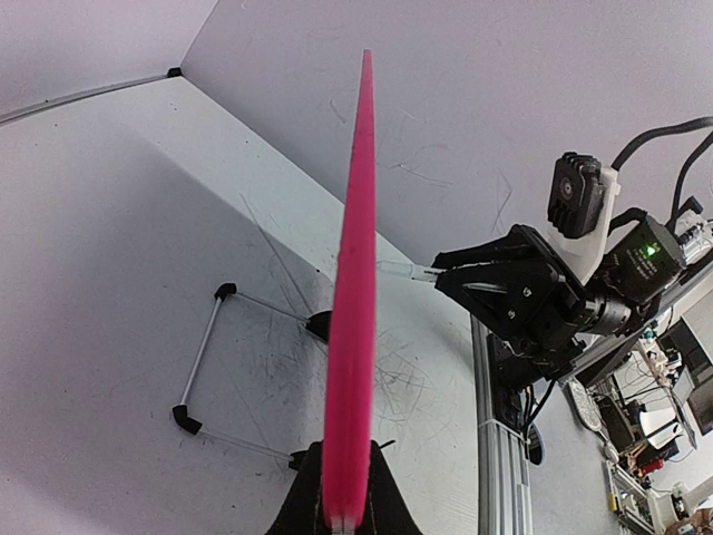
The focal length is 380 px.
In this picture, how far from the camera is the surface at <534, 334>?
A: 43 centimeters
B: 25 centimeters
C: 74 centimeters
B
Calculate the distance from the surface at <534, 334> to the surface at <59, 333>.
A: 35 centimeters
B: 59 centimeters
A
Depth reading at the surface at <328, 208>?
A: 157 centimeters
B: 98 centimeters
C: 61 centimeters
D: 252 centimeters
C
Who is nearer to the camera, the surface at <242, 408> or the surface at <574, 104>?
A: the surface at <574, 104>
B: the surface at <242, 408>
B
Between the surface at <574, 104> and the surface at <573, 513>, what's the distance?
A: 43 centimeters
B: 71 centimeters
B
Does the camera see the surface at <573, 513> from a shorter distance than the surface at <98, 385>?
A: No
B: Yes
A
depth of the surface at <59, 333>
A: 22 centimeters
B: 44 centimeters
A
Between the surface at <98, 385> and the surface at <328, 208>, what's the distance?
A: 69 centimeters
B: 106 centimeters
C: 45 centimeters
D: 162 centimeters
C
